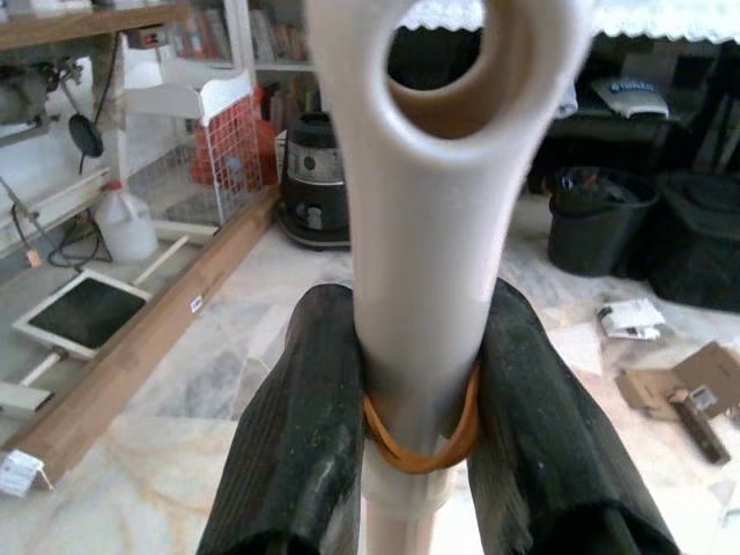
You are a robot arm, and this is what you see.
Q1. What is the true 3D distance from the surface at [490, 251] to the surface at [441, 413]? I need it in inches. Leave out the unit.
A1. 1

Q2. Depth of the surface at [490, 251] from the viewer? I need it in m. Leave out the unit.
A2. 0.06

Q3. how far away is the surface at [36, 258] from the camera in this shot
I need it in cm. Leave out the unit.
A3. 119

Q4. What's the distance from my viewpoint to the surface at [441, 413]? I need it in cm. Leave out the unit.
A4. 8

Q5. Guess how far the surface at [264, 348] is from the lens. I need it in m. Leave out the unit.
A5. 1.19

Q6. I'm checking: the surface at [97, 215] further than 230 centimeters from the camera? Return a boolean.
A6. False

